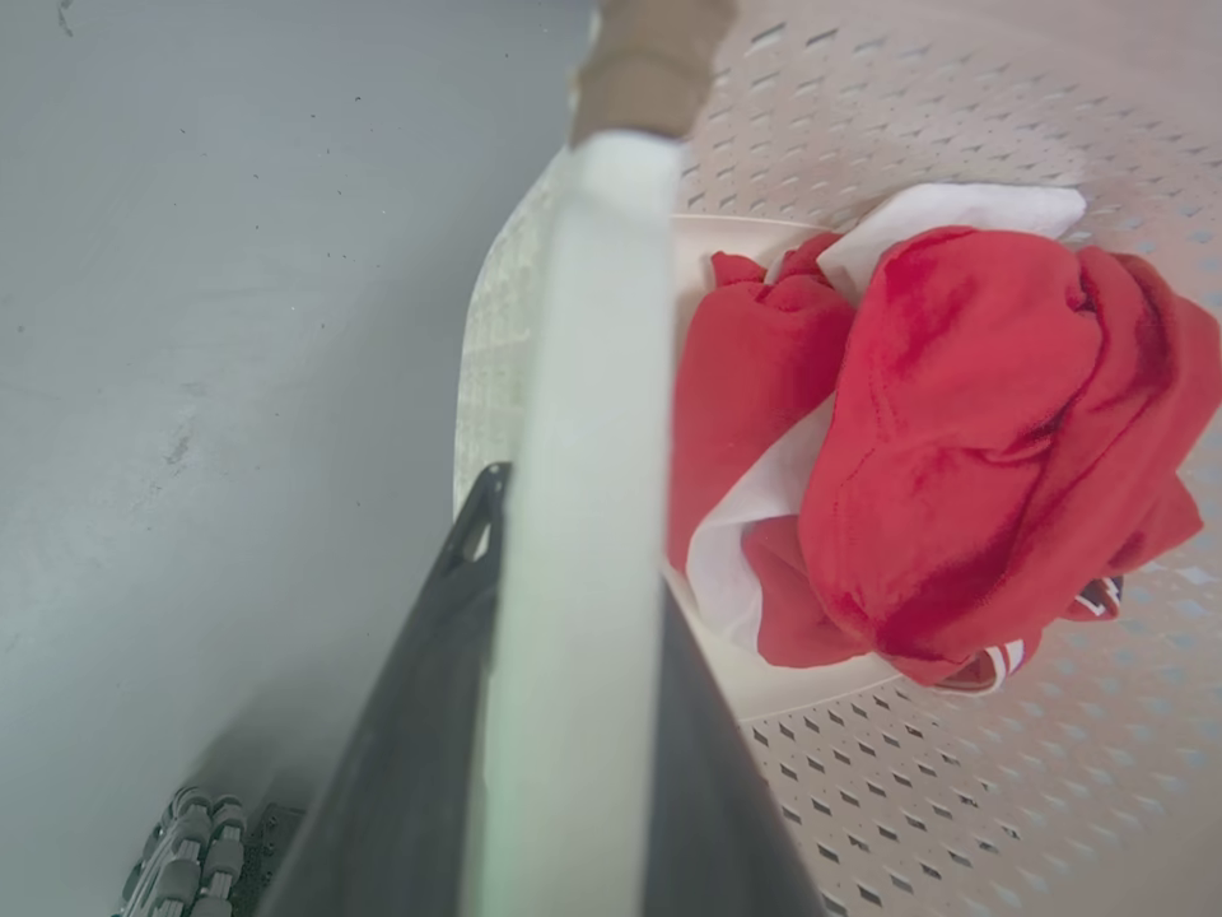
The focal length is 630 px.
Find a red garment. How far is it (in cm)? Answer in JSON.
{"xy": [1031, 364], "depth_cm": 17.7}
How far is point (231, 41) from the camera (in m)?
0.230
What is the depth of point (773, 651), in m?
0.244
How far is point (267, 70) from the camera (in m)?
0.233
